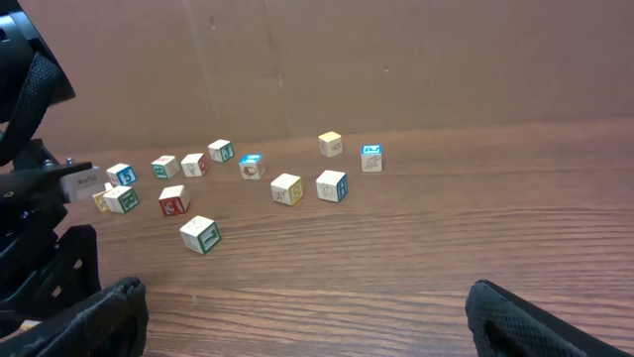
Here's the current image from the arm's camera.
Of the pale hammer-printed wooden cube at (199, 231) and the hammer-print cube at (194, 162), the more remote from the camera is the hammer-print cube.
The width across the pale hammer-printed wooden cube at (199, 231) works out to 0.044 m.
